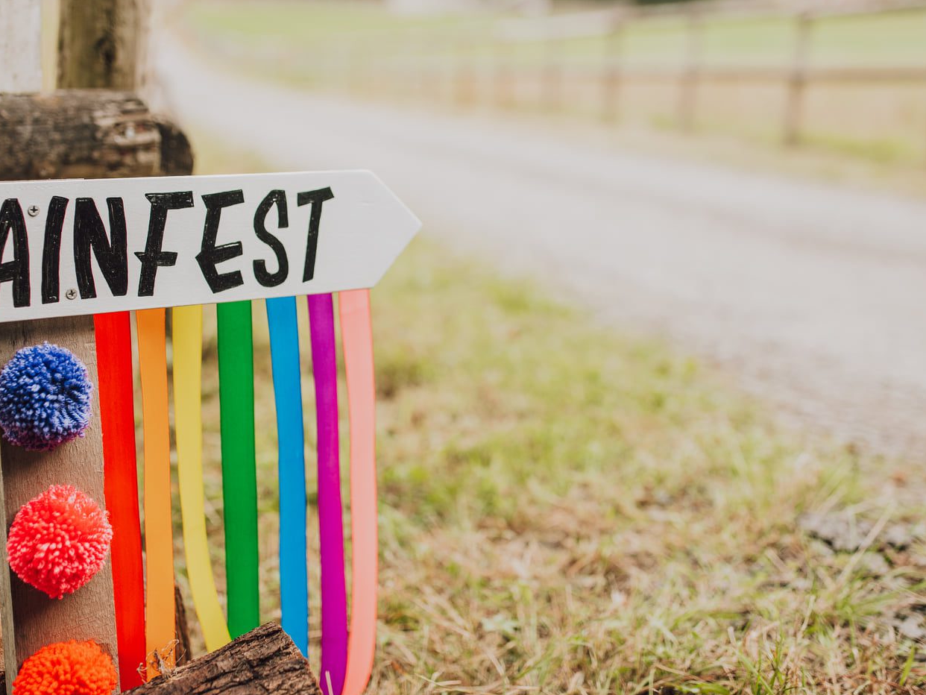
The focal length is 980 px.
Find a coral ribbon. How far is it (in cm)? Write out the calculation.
Position in the image: (361, 485)
Opposite edges: (358, 290), (361, 692)
Span in pixels = sqrt((361 - 358)^2 + (692 - 290)^2) = 402 px
Real span ≈ 34.0 cm
Distance from the camera = focal length * real span / span in pixels = 980 * 34.0 / 402 = 82.9 cm
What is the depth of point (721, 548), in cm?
103.0
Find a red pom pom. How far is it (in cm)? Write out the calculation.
Position in the image: (58, 540)
Opposite edges: (34, 586), (83, 494)
Span in pixels = sqrt((83 - 34)^2 + (586 - 494)^2) = 104 px
Real span ≈ 7.1 cm
Distance from the camera = focal length * real span / span in pixels = 980 * 7.1 / 104 = 66.9 cm
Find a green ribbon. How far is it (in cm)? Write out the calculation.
Position in the image: (237, 463)
Opposite edges: (234, 303), (243, 631)
Span in pixels = sqrt((243 - 234)^2 + (631 - 303)^2) = 328 px
Real span ≈ 25.5 cm
Distance from the camera = focal length * real span / span in pixels = 980 * 25.5 / 328 = 76.2 cm
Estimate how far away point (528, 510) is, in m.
1.122
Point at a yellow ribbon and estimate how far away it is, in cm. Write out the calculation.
Position in the image: (195, 471)
Opposite edges: (181, 306), (209, 650)
Span in pixels = sqrt((209 - 181)^2 + (650 - 306)^2) = 345 px
Real span ≈ 26.9 cm
Distance from the camera = focal length * real span / span in pixels = 980 * 26.9 / 345 = 76.4 cm
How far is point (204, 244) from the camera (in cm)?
71.8
